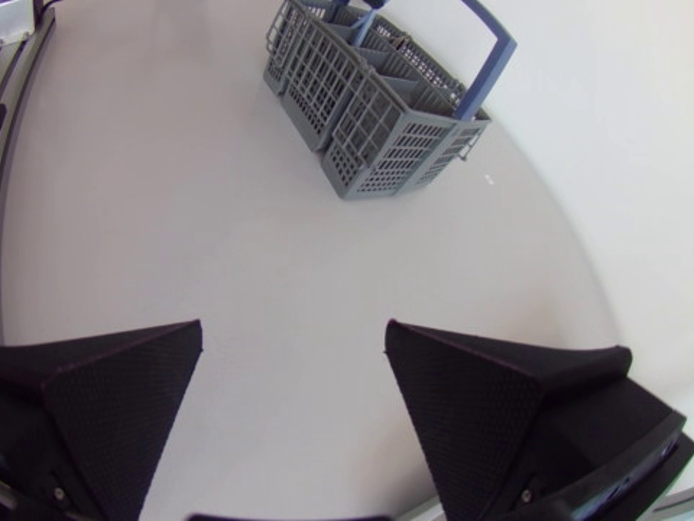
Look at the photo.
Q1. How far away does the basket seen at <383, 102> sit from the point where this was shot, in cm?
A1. around 23.8 cm

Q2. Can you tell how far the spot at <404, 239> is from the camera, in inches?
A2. around 12.9 in

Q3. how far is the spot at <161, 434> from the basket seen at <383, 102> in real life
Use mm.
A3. around 254 mm

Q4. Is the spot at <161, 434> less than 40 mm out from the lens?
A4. no

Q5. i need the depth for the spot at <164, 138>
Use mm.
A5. around 253 mm

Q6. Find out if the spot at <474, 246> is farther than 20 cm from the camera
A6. yes

